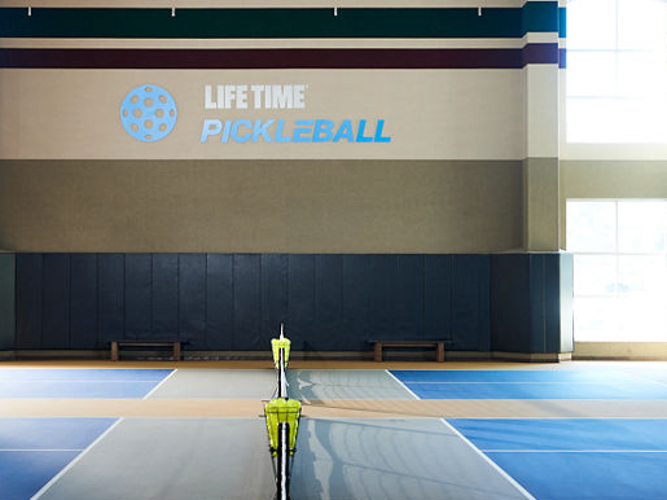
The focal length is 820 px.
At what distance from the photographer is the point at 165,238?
16362 mm

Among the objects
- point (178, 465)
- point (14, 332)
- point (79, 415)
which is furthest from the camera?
point (14, 332)

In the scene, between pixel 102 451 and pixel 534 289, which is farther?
pixel 534 289

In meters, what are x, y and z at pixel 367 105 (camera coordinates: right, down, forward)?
(0.66, -2.92, 16.64)

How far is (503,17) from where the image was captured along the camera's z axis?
16.8 meters

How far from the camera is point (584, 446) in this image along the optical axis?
8.25m

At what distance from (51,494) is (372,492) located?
2.49m

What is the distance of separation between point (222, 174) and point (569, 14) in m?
7.78

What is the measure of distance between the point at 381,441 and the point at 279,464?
3918 mm

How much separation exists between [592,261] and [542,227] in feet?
4.86

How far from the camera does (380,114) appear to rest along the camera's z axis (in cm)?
1664

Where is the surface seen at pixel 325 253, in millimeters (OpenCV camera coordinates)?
(-172, 67, 16571)

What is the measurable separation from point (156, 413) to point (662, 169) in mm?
11987

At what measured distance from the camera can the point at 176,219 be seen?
16366 mm

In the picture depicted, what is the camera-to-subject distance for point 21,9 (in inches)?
640

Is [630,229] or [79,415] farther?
[630,229]

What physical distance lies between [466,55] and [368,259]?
4595 mm

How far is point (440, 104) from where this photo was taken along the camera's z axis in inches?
659

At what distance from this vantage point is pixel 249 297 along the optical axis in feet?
53.7

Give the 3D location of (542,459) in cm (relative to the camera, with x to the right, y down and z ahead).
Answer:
(191, 192, 763)

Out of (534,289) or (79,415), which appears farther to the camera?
(534,289)

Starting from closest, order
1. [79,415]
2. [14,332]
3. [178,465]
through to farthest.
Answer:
[178,465]
[79,415]
[14,332]

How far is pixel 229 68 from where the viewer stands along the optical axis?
16.4 m
